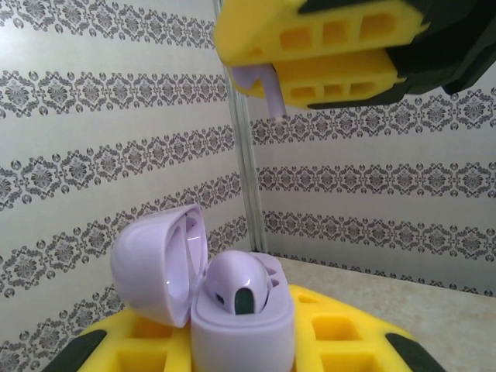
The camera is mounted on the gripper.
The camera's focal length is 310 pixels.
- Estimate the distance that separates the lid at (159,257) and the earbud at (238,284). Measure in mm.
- about 16 mm
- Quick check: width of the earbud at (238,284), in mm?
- about 15 mm
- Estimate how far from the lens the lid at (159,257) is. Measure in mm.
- about 58 mm
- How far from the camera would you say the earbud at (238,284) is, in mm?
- about 59 mm
